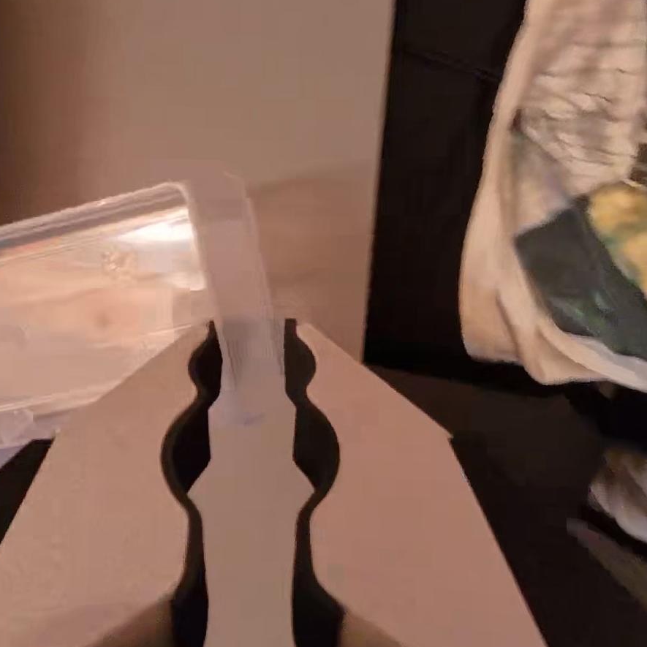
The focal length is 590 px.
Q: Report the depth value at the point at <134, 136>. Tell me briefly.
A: The camera sees the point at <134, 136> at a depth of 0.347m.
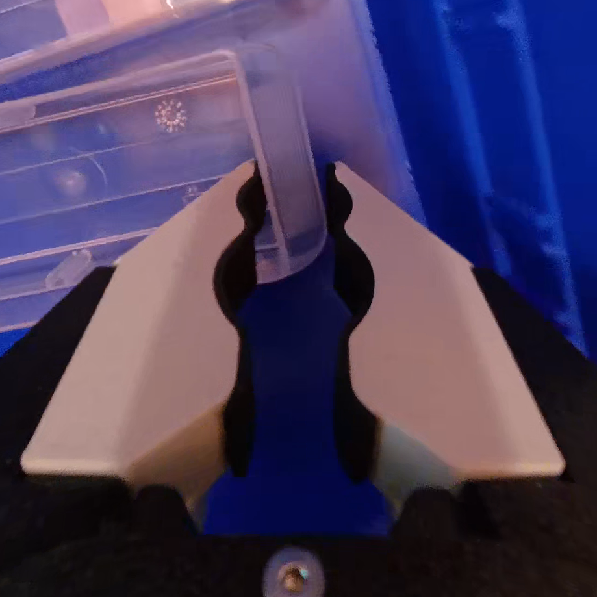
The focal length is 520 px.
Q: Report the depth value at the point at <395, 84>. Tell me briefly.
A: The camera sees the point at <395, 84> at a depth of 0.154m.
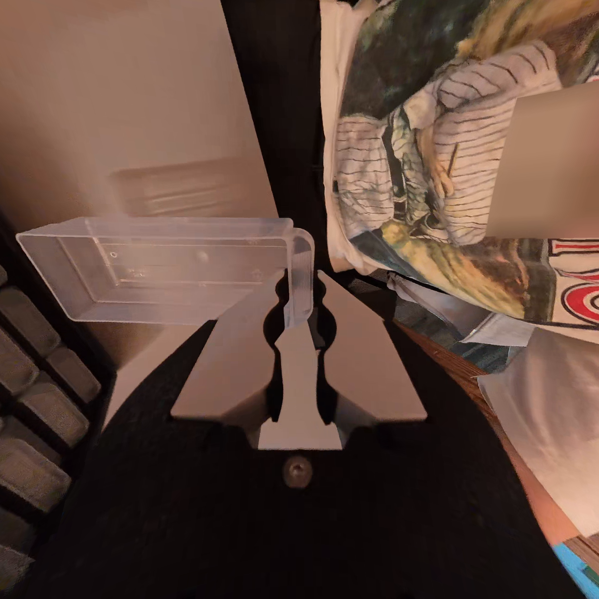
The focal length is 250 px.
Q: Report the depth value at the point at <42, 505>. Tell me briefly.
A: The camera sees the point at <42, 505> at a depth of 0.151m.
